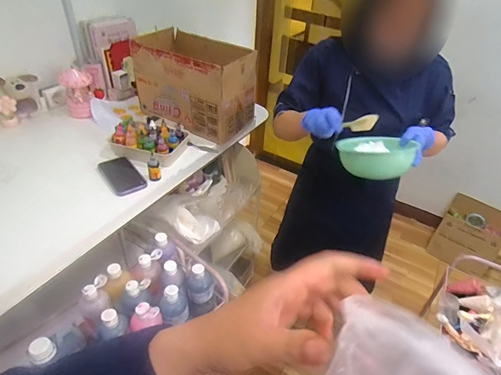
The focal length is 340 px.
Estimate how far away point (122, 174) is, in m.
0.905
